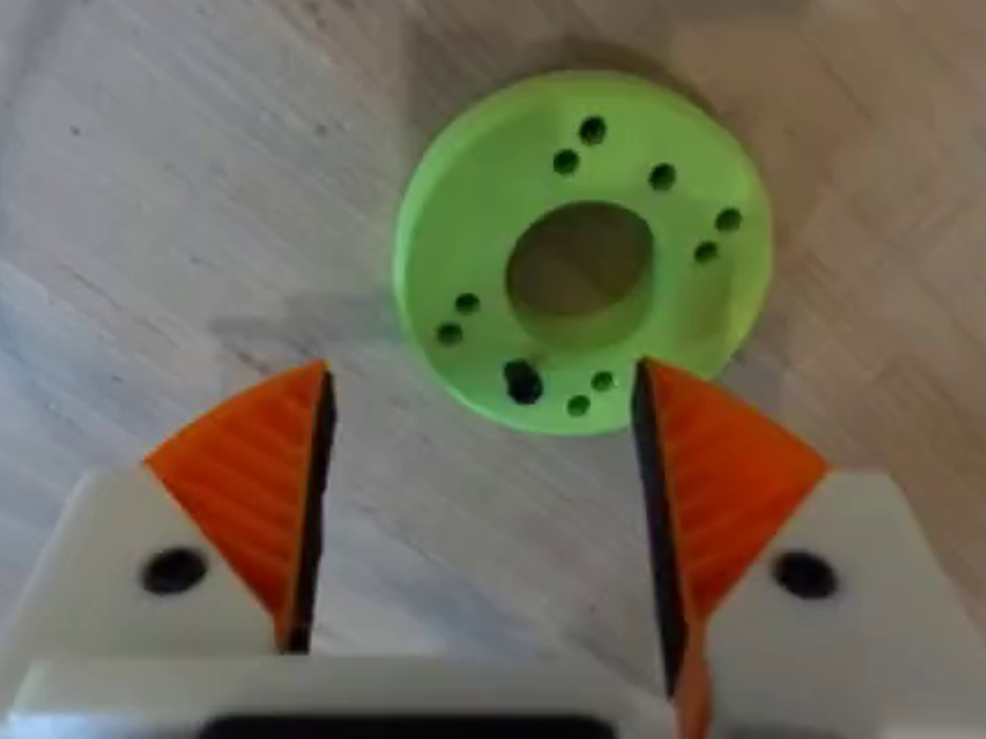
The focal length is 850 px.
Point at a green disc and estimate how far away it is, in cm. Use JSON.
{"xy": [582, 138], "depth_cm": 18.3}
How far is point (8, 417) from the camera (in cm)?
22.6
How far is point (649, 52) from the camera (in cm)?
19.1
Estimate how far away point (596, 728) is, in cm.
10.5
